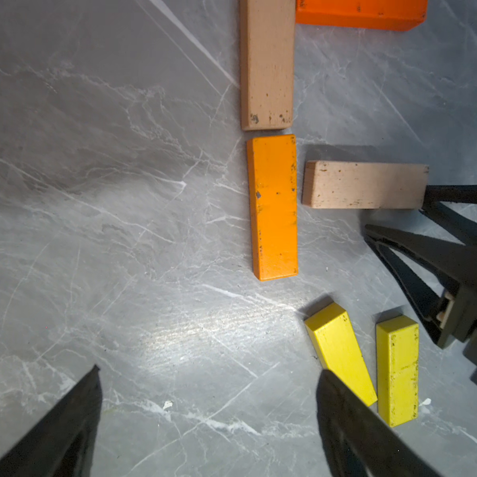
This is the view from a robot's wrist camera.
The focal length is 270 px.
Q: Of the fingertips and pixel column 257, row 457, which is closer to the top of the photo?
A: The fingertips
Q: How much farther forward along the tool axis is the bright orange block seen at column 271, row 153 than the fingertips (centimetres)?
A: Approx. 10.5 cm
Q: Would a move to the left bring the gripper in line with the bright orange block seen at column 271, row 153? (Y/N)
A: N
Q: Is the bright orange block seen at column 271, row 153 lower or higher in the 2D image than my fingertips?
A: Higher
